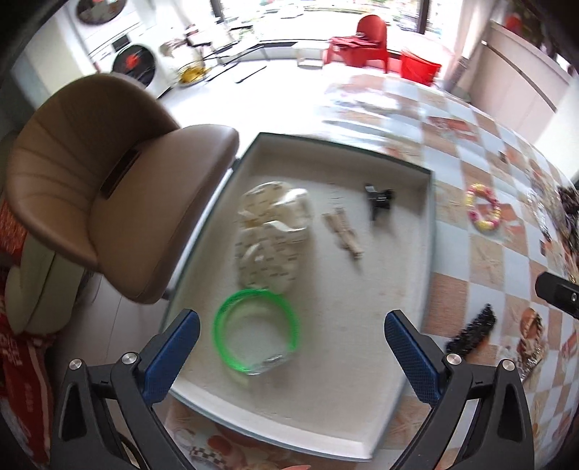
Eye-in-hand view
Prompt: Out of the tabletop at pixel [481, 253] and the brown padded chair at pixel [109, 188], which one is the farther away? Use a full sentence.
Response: Seen from the camera, of the tabletop at pixel [481, 253] and the brown padded chair at pixel [109, 188] the further one is the brown padded chair.

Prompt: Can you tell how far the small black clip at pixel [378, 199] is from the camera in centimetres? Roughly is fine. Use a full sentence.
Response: Relative to the camera, the small black clip at pixel [378, 199] sits at a depth of 21 cm.

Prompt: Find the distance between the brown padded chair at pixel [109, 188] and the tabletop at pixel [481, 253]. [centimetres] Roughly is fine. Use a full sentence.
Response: The distance of the brown padded chair at pixel [109, 188] from the tabletop at pixel [481, 253] is about 82 cm.

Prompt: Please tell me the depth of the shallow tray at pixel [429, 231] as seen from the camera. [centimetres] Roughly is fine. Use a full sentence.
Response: The depth of the shallow tray at pixel [429, 231] is 18 cm.

